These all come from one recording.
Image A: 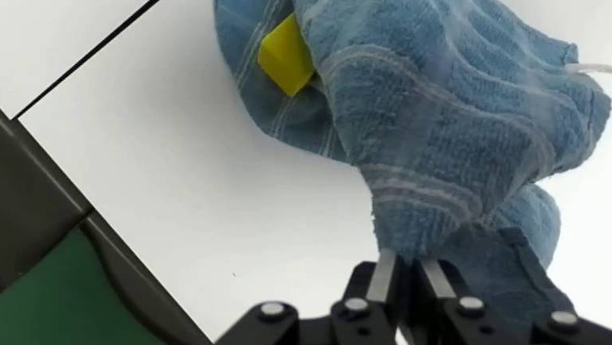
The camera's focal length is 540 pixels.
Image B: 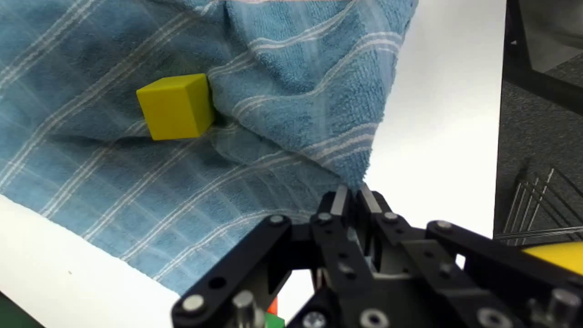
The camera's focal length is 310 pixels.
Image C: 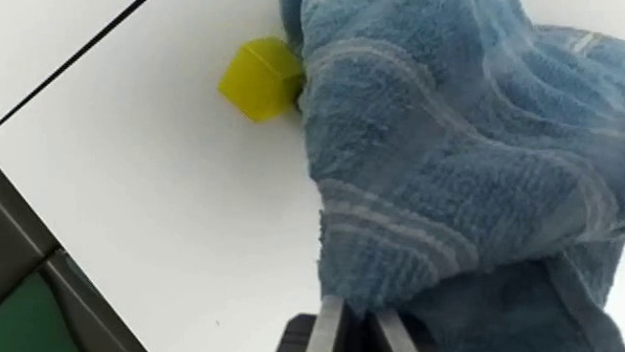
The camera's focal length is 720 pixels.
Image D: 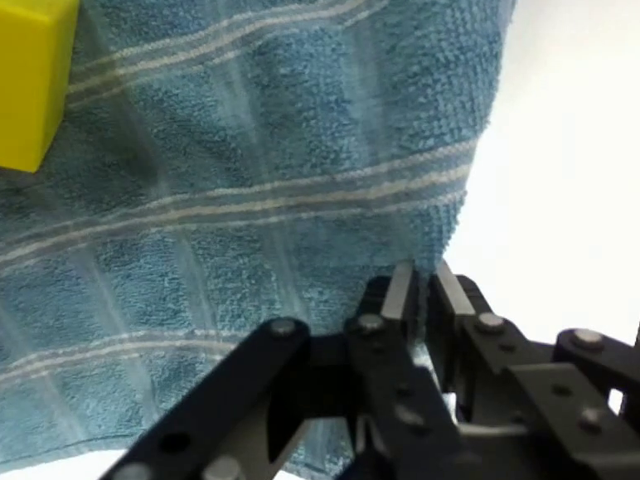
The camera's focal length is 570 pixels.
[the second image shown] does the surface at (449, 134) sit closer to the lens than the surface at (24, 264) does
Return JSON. {"value": true}
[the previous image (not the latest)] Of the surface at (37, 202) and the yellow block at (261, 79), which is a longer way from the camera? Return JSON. {"value": "surface at (37, 202)"}
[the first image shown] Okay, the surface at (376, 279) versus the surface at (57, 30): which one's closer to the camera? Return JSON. {"value": "surface at (376, 279)"}
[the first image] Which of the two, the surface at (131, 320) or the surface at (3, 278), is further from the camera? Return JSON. {"value": "surface at (3, 278)"}
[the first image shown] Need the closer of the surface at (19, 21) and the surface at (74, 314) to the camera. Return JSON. {"value": "surface at (19, 21)"}
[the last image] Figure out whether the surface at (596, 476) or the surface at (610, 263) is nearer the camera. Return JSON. {"value": "surface at (596, 476)"}
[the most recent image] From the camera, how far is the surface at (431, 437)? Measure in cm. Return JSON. {"value_cm": 8.6}
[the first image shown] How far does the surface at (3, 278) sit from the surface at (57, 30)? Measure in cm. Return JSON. {"value_cm": 109.1}
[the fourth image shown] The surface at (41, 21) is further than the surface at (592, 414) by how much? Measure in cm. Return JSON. {"value_cm": 5.5}
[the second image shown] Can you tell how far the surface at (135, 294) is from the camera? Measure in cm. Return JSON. {"value_cm": 50.0}
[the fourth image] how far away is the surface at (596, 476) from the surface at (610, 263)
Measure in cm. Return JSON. {"value_cm": 27.7}
